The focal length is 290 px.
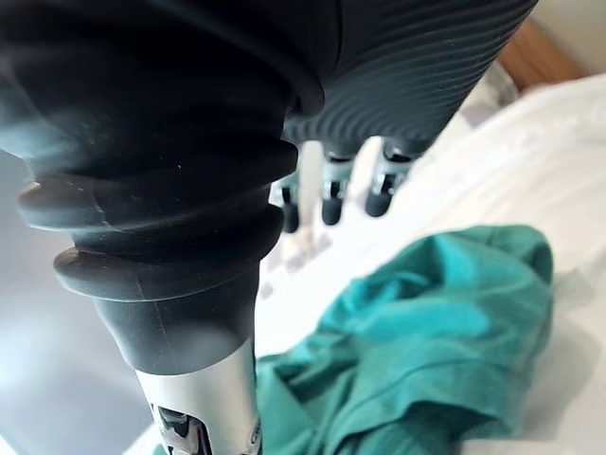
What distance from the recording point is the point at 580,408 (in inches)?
4.29

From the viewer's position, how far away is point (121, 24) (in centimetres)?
3.9

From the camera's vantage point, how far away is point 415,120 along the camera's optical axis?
0.284ft

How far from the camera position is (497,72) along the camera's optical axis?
0.69 m

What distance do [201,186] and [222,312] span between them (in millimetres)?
30

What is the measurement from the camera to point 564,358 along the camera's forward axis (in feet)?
0.41

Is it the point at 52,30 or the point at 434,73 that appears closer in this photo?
the point at 52,30

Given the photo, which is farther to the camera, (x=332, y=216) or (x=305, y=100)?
(x=332, y=216)

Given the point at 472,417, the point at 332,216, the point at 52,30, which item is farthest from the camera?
the point at 332,216

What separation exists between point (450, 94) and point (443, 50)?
0.048ft

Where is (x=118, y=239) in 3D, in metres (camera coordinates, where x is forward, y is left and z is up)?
(0.053, 0.033, 0.000)

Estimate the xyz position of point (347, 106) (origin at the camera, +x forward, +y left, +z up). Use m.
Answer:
(0.080, -0.014, 0.037)

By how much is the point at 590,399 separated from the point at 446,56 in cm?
13.9

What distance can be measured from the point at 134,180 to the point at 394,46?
0.06m

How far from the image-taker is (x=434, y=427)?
11.0 centimetres

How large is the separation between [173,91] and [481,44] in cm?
6.6

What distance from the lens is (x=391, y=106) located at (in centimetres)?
8.0

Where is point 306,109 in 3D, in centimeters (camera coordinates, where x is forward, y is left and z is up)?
(6.9, -0.3, 3.1)

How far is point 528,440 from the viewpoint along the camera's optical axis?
110mm

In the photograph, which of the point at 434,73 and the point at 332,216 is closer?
the point at 434,73

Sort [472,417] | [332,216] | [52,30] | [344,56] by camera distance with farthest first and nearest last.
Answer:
[332,216] > [472,417] > [344,56] > [52,30]

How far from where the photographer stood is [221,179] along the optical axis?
51 mm
